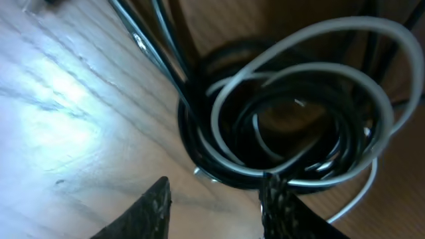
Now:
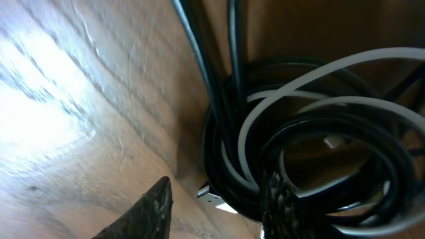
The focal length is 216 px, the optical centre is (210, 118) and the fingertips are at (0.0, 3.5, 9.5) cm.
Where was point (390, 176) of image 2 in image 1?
[345, 133]
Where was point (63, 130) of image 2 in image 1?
[75, 131]
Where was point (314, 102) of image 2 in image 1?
[268, 79]
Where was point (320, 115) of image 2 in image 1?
[274, 88]
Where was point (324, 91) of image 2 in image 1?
[273, 68]
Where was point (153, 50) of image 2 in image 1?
[131, 54]
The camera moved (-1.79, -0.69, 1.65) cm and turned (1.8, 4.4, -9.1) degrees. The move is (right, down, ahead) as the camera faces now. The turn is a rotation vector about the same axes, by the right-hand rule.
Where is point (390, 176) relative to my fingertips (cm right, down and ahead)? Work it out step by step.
Same point in image 1: (345, 133)
Lens distortion: small
With the camera's turn undone = (345, 133) rotated by (-1.8, -4.4, 9.1) degrees = (319, 158)
Shift in x = 319 - 390 = -71 px
Pixels from centre = 319 - 210 = 109 px
Depth = (focal length * move right - pixels from centre * move ahead) / shift = (216 * (-1.79) - 109 * 1.65) / (-71) = (-386.64 - 179.85) / (-71) = -566.49 / (-71) = 8.0 cm
Right of the camera ≈ 6.8 cm
Down from the camera ≈ 2.2 cm
Offset = (right, down, depth) - fingertips = (6.8, 2.2, 8.0) - (0.0, 3.5, 9.5) = (6.8, -1.3, -1.5) cm
Would closing now pinch that exact spot? no
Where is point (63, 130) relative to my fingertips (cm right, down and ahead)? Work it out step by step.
Same point in image 1: (75, 131)
Lens distortion: small
With the camera's turn undone = (75, 131) rotated by (-1.8, -4.4, 9.1) degrees = (50, 115)
Shift in y = 115 - 130 = -15 px
Pixels from centre = 115 - 118 = -3 px
Depth = (focal length * move down - pixels from centre * move ahead) / shift = (216 * (-0.69) - (-3) * 1.65) / (-15) = (-149.04 - (-4.95)) / (-15) = -144.09 / (-15) = 9.6 cm
Right of the camera = (x - centre x) * depth / focal length = (63 - 210) * 9.6 / 216 = -6.5 cm
Down from the camera = (y - centre y) * depth / focal length = (130 - 118) * 9.6 / 216 = 0.5 cm
Offset = (right, down, depth) - fingertips = (-6.5, 0.5, 9.6) - (0.0, 3.5, 9.5) = (-6.5, -3.0, 0.1) cm
Would closing now pinch that exact spot? no
